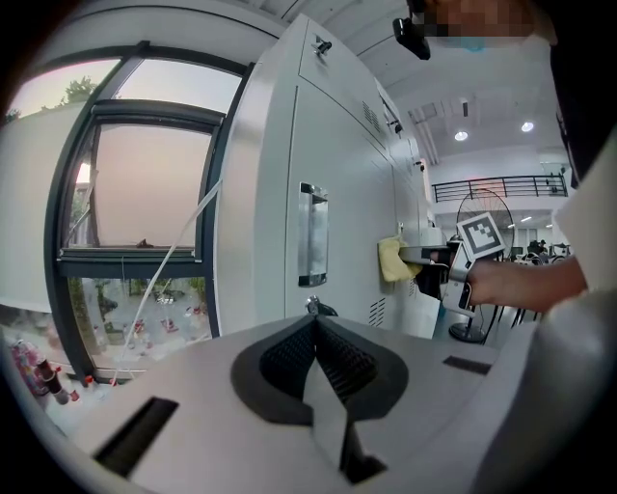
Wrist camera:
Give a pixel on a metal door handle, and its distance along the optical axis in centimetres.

(x=312, y=234), 15.4 cm

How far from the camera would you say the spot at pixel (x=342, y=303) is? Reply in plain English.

Measured from the camera, the spot at pixel (x=342, y=303) is 19.1 cm away.

